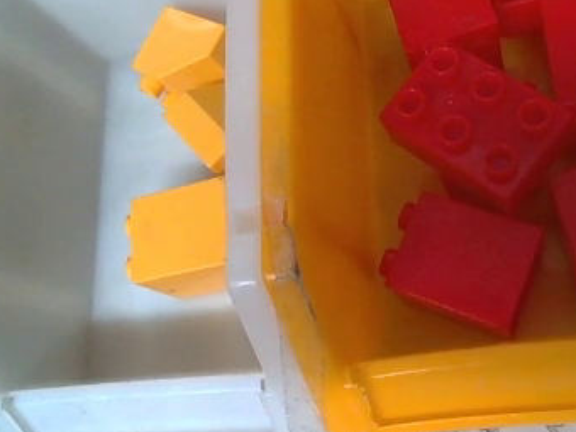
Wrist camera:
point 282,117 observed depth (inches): 6.9
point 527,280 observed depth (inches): 7.3
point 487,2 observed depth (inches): 8.3
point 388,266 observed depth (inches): 7.9
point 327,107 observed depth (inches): 8.1
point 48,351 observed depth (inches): 9.9
